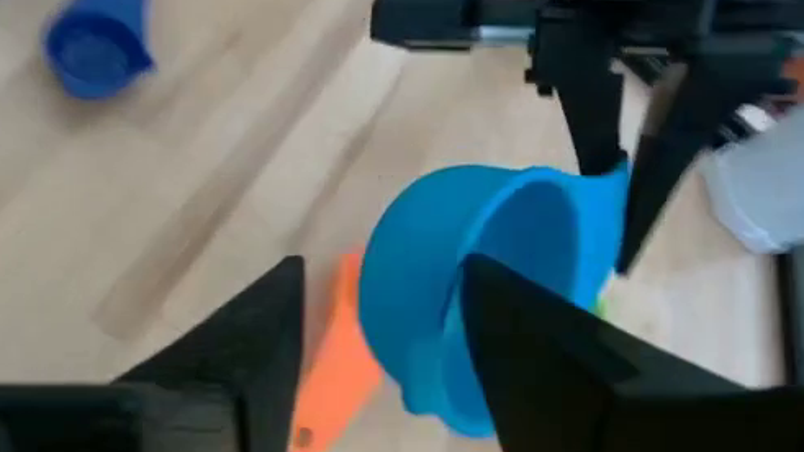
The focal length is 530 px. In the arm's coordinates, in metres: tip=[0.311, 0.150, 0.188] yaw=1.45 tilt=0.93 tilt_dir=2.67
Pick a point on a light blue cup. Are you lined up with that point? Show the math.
Light blue cup: pixel (534, 216)
Going straight down, the gripper lands at: (360, 287)
Error right in the image ≈ 0.054 m
Error up in the image ≈ 0.027 m
Image right, in the arm's axes = (cos(yaw), sin(yaw)) = (cos(1.45), sin(1.45)) = (0.121, 0.993)
Image up, in the arm's axes = (-sin(yaw), cos(yaw)) = (-0.993, 0.121)
Move = error right × image right + error up × image up = 0.054 × (0.121, 0.993) + 0.027 × (-0.993, 0.121) = (-0.020, 0.057) m
Target = tip + move = (0.311, 0.150) + (-0.020, 0.057) = (0.291, 0.207) m
Distance to move = √((-0.020)² + 0.057²) = 0.060 m
Lined up (within 0.02 m)? 0.060 ≥ 0.02, so no
